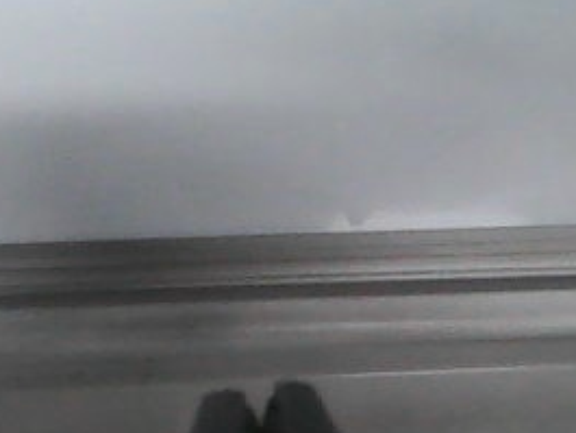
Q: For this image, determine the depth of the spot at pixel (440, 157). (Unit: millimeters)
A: 200 millimeters
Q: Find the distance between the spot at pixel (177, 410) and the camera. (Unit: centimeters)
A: 27.4 centimeters
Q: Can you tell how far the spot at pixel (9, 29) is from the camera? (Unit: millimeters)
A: 199 millimeters
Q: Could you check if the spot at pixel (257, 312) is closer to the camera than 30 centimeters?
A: yes
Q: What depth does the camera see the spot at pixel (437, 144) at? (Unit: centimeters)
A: 20.0 centimeters
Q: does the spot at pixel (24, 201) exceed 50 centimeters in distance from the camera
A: no
